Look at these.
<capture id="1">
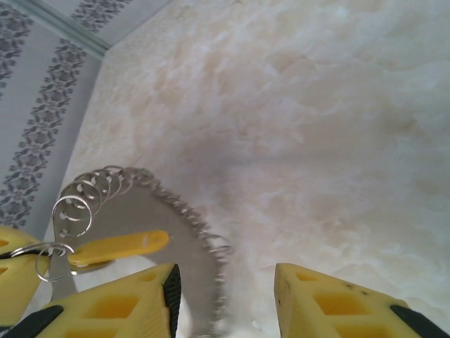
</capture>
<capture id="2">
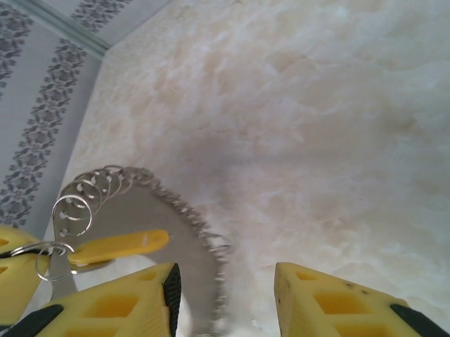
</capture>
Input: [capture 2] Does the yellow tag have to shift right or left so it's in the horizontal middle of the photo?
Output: Right.
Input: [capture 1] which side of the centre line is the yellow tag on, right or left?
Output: Left.
